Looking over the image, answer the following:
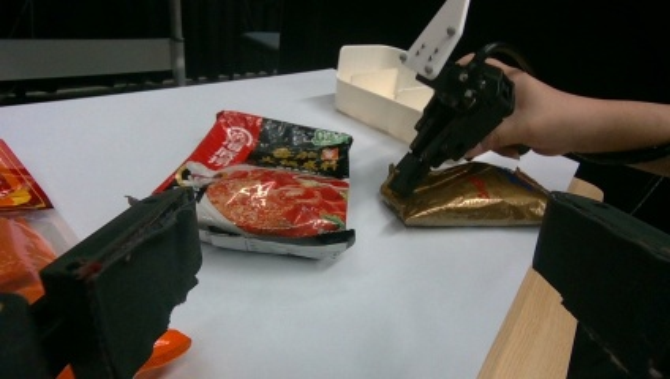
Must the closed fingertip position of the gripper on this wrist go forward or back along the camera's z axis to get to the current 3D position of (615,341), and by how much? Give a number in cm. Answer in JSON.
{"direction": "back", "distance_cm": 4.9}

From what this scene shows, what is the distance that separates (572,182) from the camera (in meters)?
0.48

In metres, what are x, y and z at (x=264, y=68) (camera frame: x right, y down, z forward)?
(-0.580, -0.997, 2.813)

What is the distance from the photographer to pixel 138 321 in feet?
0.21

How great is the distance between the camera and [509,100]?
281 millimetres

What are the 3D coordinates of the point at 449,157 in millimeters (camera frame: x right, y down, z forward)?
(102, -29, 306)

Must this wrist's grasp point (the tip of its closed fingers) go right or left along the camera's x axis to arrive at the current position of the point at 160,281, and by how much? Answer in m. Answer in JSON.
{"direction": "left", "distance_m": 0.046}

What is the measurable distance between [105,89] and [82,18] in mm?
398

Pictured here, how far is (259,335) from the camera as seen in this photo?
0.640 feet

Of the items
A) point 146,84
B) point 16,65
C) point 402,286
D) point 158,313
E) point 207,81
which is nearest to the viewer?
point 158,313

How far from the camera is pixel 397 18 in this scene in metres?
1.10

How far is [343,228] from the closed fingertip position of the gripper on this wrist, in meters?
0.13

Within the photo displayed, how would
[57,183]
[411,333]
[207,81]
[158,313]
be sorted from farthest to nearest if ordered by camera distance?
[207,81], [57,183], [411,333], [158,313]

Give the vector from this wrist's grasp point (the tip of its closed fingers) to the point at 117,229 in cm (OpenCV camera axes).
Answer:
(-5.2, 0.0, -4.7)

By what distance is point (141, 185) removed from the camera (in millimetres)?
291

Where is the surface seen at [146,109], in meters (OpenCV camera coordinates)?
(-0.233, -0.099, 0.420)

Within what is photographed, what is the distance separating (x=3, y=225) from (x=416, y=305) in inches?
10.42

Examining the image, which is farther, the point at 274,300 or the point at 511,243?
the point at 511,243

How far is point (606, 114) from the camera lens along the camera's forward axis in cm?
29.8

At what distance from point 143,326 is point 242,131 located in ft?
1.04

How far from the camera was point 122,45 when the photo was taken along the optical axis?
5.026 feet

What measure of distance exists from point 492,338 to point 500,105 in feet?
0.58

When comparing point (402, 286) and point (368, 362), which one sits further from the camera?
point (402, 286)

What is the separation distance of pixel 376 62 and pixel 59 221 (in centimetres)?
47.6

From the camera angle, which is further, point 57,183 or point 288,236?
point 57,183

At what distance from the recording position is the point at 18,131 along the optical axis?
0.33 metres

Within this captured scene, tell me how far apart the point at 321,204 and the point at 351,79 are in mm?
307
